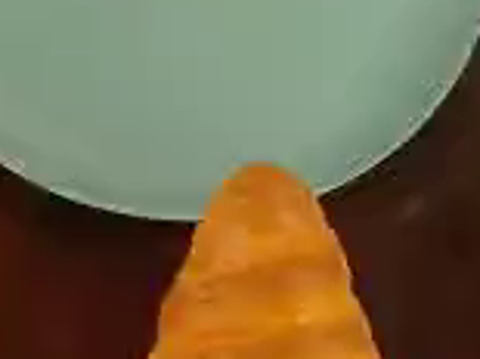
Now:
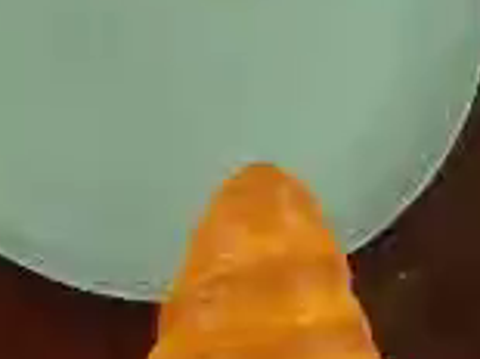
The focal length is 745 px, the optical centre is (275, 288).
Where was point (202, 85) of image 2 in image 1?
[213, 11]
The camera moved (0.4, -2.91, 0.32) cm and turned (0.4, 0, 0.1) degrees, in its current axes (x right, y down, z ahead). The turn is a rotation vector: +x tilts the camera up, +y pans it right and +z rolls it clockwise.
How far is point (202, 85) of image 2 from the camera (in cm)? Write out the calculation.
Same point in image 1: (213, 11)
Lens distortion: small
Without the rotation = (213, 11) rotated by (-0.4, 0, -0.1) degrees = (213, 17)
Parallax in y = 17 − 85 = -68 px
Pixels from centre = 17 − 288 = -271 px
Depth = (focal length × move down − pixels from centre × move ahead) ÷ parallax = (745 × (-2.91) − (-271) × 0.32) ÷ (-68) = (-2167.95 − (-86.72)) ÷ (-68) = -2081.23 ÷ (-68) = 30.6 cm
